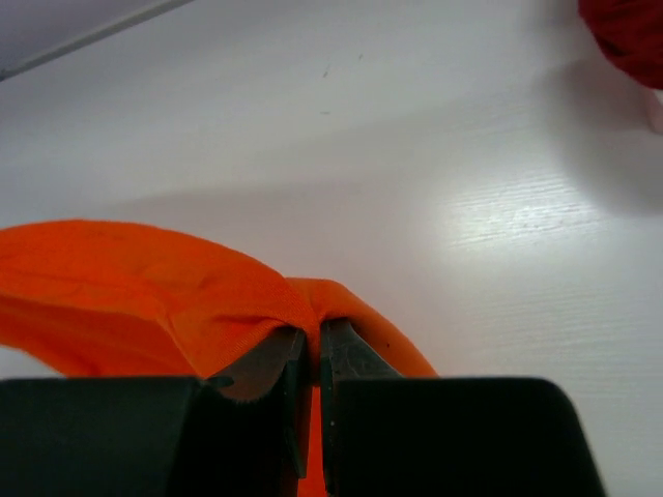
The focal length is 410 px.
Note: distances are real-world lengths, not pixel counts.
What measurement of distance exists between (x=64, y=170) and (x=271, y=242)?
389 millimetres

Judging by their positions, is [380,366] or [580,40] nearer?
[380,366]

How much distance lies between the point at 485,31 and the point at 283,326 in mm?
439

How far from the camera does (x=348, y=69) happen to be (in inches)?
18.77

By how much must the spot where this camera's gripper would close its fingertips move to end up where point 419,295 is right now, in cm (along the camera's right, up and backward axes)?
(8.8, -2.3, -24.6)

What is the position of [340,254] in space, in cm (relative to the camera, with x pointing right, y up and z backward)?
(0.7, -0.3, -43.2)

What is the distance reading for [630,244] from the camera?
34.4 centimetres

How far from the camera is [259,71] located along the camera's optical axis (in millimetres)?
523

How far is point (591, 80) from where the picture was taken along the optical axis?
381 millimetres

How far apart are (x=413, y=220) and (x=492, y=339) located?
0.135 metres

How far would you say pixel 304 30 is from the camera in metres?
0.512

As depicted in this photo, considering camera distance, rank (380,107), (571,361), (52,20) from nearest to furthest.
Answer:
(571,361) < (380,107) < (52,20)

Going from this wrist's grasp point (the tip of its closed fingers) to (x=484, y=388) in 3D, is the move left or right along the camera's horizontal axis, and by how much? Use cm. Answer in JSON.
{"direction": "right", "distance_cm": 1.8}

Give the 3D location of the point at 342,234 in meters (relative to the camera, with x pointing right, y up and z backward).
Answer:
(0.009, 0.018, -0.436)

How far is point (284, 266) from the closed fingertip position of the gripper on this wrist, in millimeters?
306

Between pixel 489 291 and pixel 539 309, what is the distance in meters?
0.044

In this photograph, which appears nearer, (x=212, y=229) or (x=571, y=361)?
(x=571, y=361)

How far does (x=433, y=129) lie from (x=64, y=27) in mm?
646

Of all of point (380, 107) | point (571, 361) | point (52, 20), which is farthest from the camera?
point (52, 20)

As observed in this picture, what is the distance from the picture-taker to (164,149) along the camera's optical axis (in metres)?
0.553

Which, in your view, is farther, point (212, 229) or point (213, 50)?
point (213, 50)

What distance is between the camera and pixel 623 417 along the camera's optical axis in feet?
1.060

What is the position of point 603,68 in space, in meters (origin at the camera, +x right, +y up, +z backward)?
(0.253, 0.171, -0.379)

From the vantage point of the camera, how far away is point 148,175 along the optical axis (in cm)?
55.3

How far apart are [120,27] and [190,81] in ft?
0.683

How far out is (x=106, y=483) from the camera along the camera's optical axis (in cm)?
2.9

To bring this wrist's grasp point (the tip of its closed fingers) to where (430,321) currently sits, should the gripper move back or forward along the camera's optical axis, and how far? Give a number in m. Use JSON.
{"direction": "forward", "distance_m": 0.238}
